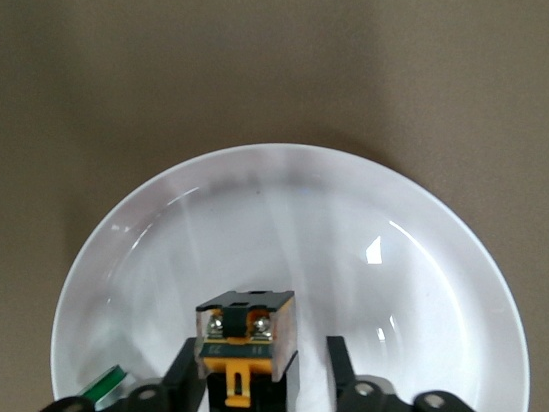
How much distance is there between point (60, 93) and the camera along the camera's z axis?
0.167 metres

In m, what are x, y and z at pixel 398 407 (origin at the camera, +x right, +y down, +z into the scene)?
(0.037, 0.060, 0.111)

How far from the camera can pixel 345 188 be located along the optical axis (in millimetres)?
148

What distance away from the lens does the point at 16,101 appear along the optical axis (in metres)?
0.169

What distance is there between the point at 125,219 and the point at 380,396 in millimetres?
111

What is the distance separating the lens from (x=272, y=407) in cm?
13.1

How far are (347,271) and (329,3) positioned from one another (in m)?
0.106

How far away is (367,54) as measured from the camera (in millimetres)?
150

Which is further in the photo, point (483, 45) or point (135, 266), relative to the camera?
point (135, 266)

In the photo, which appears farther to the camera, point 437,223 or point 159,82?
point 159,82

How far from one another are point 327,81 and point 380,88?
2.1cm

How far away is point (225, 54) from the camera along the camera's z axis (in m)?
0.157

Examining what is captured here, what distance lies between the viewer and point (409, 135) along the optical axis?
0.497 ft

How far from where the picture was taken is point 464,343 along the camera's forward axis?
0.495 ft

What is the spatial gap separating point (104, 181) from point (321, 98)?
0.098 meters

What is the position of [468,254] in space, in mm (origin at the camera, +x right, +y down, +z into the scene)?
(72, 18, 140)
